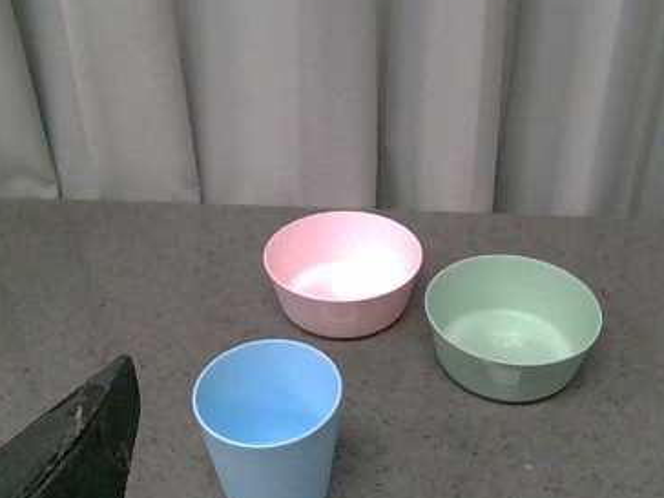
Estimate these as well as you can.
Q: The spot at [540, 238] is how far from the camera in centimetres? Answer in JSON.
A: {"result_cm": 66.4}
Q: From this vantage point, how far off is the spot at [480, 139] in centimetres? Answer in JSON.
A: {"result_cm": 65.9}
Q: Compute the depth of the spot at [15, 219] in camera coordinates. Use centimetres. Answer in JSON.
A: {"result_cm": 70.1}
